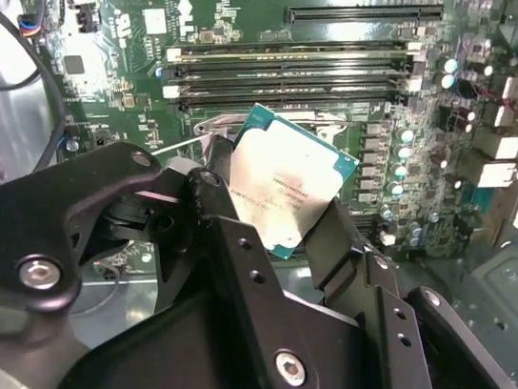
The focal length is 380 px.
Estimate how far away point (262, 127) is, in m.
0.133
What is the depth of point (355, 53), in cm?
23.5
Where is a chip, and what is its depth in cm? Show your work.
Location: (280, 184)
Endpoints: (231, 158), (323, 211)
Size in the image = sqrt((323 - 231)^2 + (211 - 158)^2) = 106 px
Actual size: about 4.1 cm
Depth = focal length * actual size / size in the image = 380 * 4.1 / 106 = 14.7 cm
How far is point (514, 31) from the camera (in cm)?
23.1
